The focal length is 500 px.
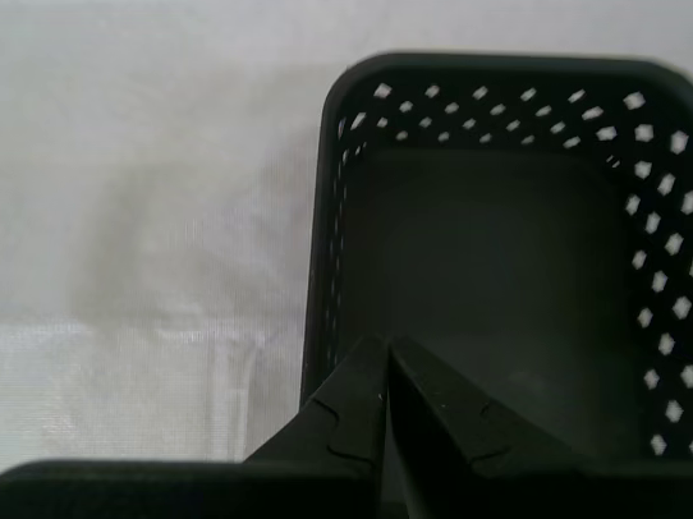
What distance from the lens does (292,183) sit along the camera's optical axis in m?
0.248

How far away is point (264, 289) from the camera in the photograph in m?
0.231

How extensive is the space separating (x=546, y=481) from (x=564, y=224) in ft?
0.687

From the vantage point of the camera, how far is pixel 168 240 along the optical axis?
9.51 inches

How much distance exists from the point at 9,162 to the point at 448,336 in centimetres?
23.8

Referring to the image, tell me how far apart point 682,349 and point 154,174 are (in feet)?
0.798

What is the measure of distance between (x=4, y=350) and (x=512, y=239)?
239mm

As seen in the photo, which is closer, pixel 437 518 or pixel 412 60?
pixel 437 518

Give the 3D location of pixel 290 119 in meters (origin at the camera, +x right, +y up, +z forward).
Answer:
(-0.028, 0.071, 0.255)

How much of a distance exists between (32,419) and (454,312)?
191mm

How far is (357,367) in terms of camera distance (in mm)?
85

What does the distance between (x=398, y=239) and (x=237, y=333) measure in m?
0.084

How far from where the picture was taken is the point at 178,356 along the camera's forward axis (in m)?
0.223

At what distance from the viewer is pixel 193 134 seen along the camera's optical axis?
0.256m

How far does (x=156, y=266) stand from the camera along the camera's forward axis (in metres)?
0.238

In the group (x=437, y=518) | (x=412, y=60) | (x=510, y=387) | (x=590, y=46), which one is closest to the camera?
(x=437, y=518)

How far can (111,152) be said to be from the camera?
256mm

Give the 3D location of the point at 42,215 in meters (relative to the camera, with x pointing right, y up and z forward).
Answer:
(-0.153, 0.022, 0.248)

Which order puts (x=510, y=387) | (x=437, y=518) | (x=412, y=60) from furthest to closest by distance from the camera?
(x=510, y=387) → (x=412, y=60) → (x=437, y=518)

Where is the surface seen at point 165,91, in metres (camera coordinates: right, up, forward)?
(-0.095, 0.088, 0.262)

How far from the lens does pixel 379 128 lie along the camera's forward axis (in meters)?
0.224
